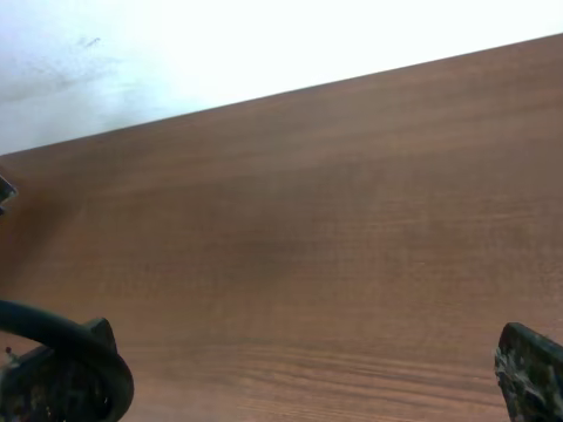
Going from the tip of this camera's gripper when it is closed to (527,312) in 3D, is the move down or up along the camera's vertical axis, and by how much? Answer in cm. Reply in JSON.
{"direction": "down", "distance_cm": 5.7}

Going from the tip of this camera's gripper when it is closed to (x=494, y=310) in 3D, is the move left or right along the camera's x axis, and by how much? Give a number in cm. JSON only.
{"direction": "right", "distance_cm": 19.1}

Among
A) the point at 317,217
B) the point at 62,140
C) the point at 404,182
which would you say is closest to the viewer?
the point at 404,182

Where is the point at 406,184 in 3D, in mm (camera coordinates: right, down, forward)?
(147, -31, 437)

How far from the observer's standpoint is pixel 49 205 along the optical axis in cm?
73.6

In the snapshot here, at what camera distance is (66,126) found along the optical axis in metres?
0.773

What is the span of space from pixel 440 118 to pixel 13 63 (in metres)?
0.662

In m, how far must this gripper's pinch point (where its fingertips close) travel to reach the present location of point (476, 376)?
0.302

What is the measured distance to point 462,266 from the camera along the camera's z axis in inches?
14.50

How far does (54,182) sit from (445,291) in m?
0.735

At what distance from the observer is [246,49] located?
1.766 ft

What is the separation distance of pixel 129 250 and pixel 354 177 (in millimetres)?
354

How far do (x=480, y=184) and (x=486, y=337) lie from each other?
16.1 centimetres

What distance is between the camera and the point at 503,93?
1.424 feet

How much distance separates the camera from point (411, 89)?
49.5 cm

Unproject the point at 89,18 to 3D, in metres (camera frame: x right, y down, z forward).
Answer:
(-0.260, -0.263, 0.533)

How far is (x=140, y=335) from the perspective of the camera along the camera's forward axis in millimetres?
505

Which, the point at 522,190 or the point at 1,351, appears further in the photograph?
the point at 1,351

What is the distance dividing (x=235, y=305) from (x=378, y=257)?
0.181 meters

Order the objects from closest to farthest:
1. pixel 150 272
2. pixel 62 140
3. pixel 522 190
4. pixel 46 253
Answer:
1. pixel 522 190
2. pixel 150 272
3. pixel 46 253
4. pixel 62 140

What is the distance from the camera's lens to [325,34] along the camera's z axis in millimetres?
496

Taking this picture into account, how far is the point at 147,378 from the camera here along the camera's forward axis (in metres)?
0.472

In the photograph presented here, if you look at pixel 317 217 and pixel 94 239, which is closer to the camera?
pixel 317 217

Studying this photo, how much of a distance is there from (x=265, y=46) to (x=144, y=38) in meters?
0.172

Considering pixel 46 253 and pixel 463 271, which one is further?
pixel 46 253

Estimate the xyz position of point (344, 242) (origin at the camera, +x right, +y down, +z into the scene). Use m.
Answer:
(0.073, 0.036, 0.438)

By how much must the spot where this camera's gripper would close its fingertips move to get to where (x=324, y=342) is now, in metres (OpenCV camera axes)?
(0.038, 0.103, 0.301)
